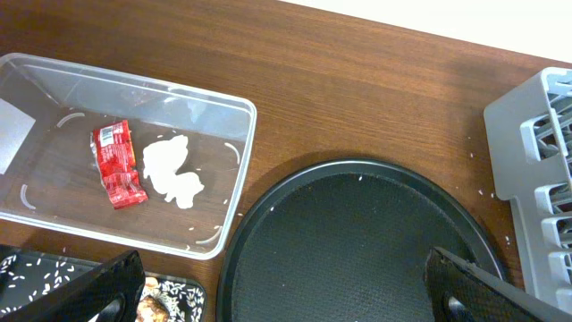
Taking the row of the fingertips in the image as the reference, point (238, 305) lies below it.
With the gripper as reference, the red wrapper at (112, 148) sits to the left.
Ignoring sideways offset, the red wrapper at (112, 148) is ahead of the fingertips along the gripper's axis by 0.288m.
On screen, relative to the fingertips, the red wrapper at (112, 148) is higher.
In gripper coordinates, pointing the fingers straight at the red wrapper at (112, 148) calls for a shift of 0.237m left and 0.084m down.
